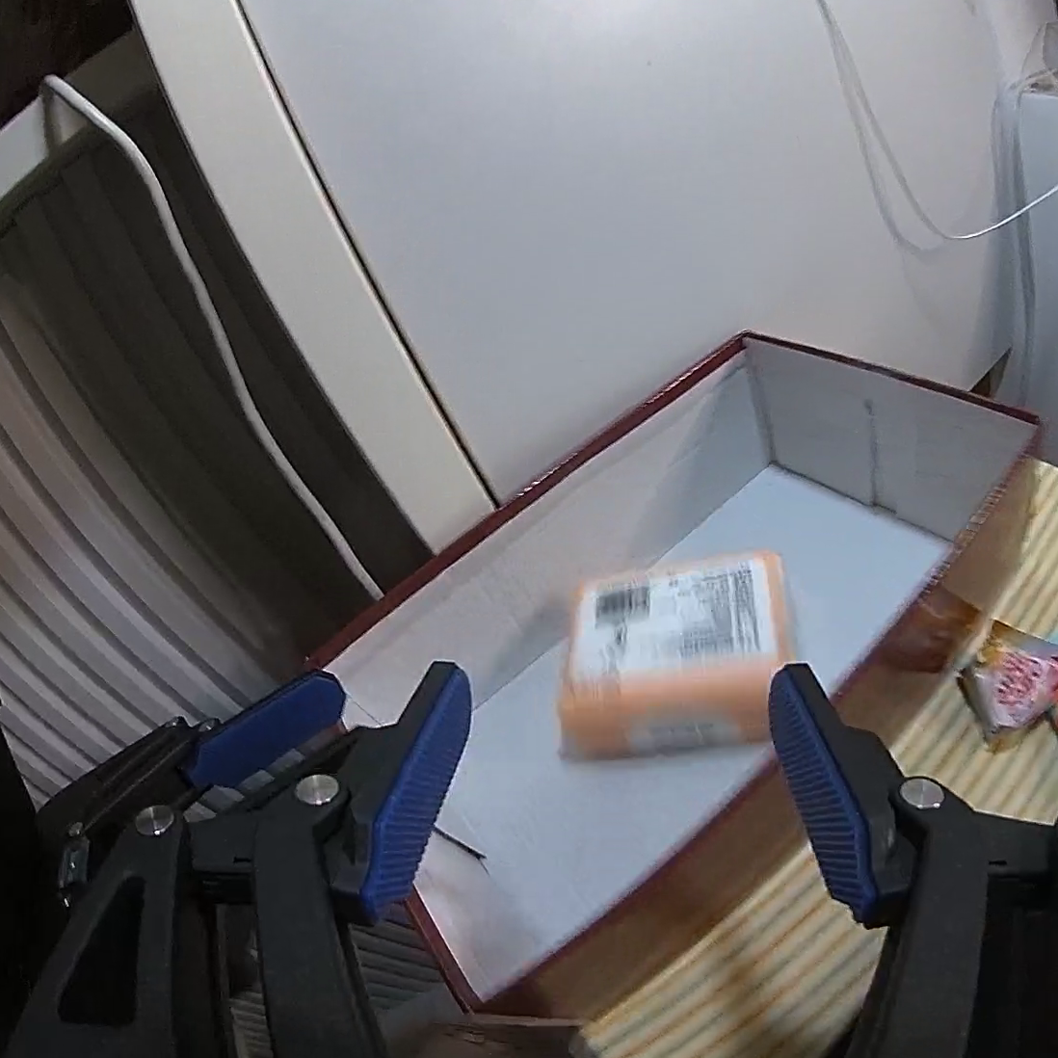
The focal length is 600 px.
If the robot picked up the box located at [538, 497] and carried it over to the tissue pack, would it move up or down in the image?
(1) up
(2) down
2
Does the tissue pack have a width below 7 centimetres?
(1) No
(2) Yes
1
